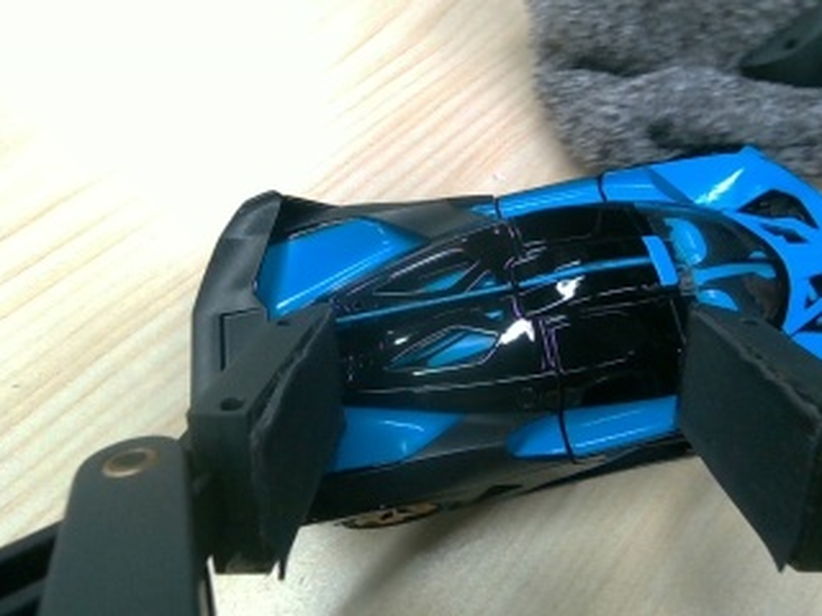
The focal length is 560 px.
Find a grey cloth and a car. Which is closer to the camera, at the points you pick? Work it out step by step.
Grey cloth: pixel (643, 91), depth ≈ 15.1 cm
Car: pixel (512, 299), depth ≈ 11.1 cm
Comparison: 11.1 < 15.1
Answer: car
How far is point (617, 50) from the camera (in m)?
0.155
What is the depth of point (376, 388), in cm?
9.1
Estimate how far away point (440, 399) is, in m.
0.104
